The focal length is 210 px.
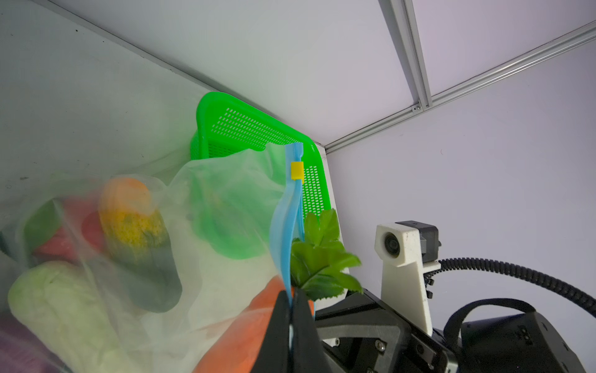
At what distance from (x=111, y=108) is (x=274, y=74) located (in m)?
0.324

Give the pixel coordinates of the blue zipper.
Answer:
[287,232]

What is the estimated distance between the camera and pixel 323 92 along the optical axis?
1.931ft

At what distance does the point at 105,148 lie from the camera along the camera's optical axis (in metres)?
0.294

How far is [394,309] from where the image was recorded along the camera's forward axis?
196 mm

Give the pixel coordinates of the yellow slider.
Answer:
[297, 169]

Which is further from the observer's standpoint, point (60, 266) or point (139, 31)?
point (139, 31)

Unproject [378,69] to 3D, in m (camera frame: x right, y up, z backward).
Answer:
(0.223, 0.277, -0.542)

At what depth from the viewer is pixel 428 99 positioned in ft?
2.185

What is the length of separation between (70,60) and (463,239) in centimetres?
96.5

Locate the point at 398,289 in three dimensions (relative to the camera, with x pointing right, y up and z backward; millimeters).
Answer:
(97, -91, -191)

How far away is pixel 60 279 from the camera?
7.92 inches

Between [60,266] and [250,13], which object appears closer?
[60,266]

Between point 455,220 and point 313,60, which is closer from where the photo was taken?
point 313,60

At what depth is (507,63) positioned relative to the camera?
0.598 meters

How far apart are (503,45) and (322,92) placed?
46.7 centimetres

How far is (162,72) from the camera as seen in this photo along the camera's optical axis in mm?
392

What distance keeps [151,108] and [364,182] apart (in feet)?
2.389

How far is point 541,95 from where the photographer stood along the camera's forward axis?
573mm
